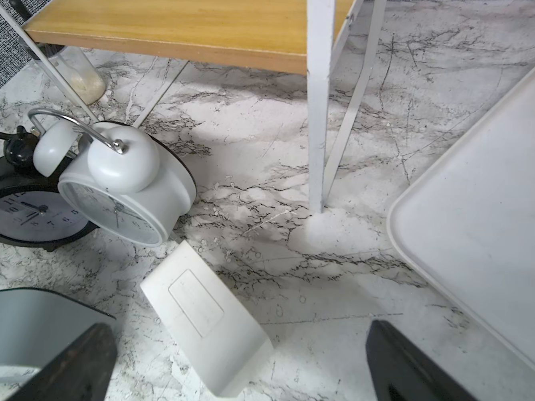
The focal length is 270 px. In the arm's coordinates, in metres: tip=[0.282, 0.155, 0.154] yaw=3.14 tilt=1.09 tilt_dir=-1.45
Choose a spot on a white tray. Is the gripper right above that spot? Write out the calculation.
White tray: pixel (498, 225)
Going straight down, the gripper lands at: (282, 366)
Error right in the image ~ 0.186 m
Error up in the image ~ 0.091 m
Image right, in the arm's axes = (cos(yaw), sin(yaw)) = (cos(3.14), sin(3.14)) = (-1.000, 0.002)
Image up, in the arm's axes = (-sin(yaw), cos(yaw)) = (-0.002, -1.000)
Move = error right * image right + error up * image up = 0.186 * (-1.000, 0.002) + 0.091 * (-0.002, -1.000) = (-0.186, -0.091) m
Target = tip + move = (0.282, 0.155) + (-0.186, -0.091) = (0.096, 0.064) m
Distance to move = sqrt((-0.186)**2 + (-0.091)**2) = 0.207 m
Lined up (within 0.02 m)? 0.207 >= 0.02, so no
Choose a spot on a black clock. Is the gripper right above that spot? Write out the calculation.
Black clock: pixel (22, 212)
Going straight down, the gripper lands at: (282, 366)
Error right in the image ~ -0.251 m
Error up in the image ~ 0.126 m
Image right, in the arm's axes = (cos(yaw), sin(yaw)) = (cos(3.14), sin(3.14)) = (-1.000, 0.002)
Image up, in the arm's axes = (-sin(yaw), cos(yaw)) = (-0.002, -1.000)
Move = error right * image right + error up * image up = -0.251 * (-1.000, 0.002) + 0.126 * (-0.002, -1.000) = (0.251, -0.127) m
Target = tip + move = (0.282, 0.155) + (0.251, -0.127) = (0.533, 0.028) m
Distance to move = sqrt(0.251**2 + (-0.127)**2) = 0.281 m
Lined up (within 0.02 m)? 0.281 >= 0.02, so no
